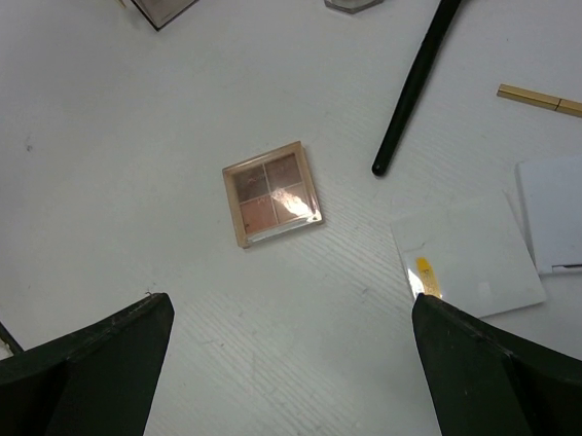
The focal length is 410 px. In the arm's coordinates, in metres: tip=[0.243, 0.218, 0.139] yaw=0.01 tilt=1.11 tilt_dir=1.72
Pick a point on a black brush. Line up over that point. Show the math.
Black brush: at (416, 88)
Spot straight below the gripper: (346, 322)
Offset right in the image: about 0.059 m
Offset up in the image: about 0.166 m
Image right, in the arm's axes = (cos(yaw), sin(yaw)) = (cos(0.01), sin(0.01)) = (1.000, 0.010)
Image up, in the arm's axes = (-sin(yaw), cos(yaw)) = (-0.010, 1.000)
Move = offset right * image right + offset up * image up = 0.059 * (1.000, 0.010) + 0.166 * (-0.010, 1.000) = (0.057, 0.167) m
Goal = tip + move = (0.243, 0.218) + (0.057, 0.167) = (0.300, 0.385) m
Distance to move = sqrt(0.057^2 + 0.167^2) = 0.176 m
Lined up before moving (within 0.02 m)? 0.176 >= 0.02, so no
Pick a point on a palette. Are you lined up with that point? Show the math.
Palette: at (274, 193)
Spot straight below the gripper: (346, 322)
Offset right in the image: about -0.052 m
Offset up in the image: about 0.098 m
Image right, in the arm's axes = (cos(yaw), sin(yaw)) = (cos(0.01), sin(0.01)) = (1.000, 0.010)
Image up, in the arm's axes = (-sin(yaw), cos(yaw)) = (-0.010, 1.000)
Move = offset right * image right + offset up * image up = -0.052 * (1.000, 0.010) + 0.098 * (-0.010, 1.000) = (-0.053, 0.097) m
Goal = tip + move = (0.243, 0.218) + (-0.053, 0.097) = (0.190, 0.315) m
Distance to move = sqrt((-0.053)^2 + 0.097^2) = 0.111 m
Lined up (within 0.02 m)? 0.111 >= 0.02, so no
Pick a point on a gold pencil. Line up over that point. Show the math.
Gold pencil: at (559, 103)
Spot straight below the gripper: (346, 322)
Offset right in the image: about 0.150 m
Offset up in the image: about 0.145 m
Image right, in the arm's axes = (cos(yaw), sin(yaw)) = (cos(0.01), sin(0.01)) = (1.000, 0.010)
Image up, in the arm's axes = (-sin(yaw), cos(yaw)) = (-0.010, 1.000)
Move = offset right * image right + offset up * image up = 0.150 * (1.000, 0.010) + 0.145 * (-0.010, 1.000) = (0.149, 0.146) m
Goal = tip + move = (0.243, 0.218) + (0.149, 0.146) = (0.392, 0.364) m
Distance to move = sqrt(0.149^2 + 0.146^2) = 0.209 m
Lined up before moving (within 0.02 m)? 0.209 >= 0.02, so no
